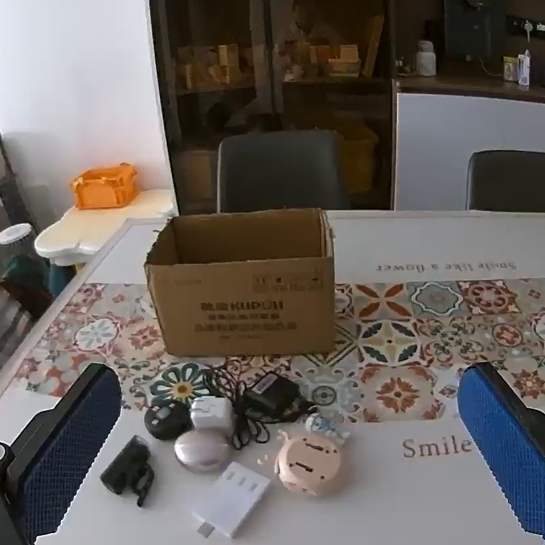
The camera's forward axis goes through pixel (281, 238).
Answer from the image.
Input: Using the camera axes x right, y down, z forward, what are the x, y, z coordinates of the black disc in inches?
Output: (-5.6, 7.7, 16.6)
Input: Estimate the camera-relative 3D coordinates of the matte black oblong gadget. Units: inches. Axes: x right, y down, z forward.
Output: (-6.8, 9.1, 14.3)
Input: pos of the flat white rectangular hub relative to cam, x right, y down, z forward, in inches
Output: (-2.2, 9.8, 13.2)
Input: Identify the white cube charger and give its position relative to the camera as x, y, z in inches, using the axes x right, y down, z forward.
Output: (-3.3, 7.0, 16.1)
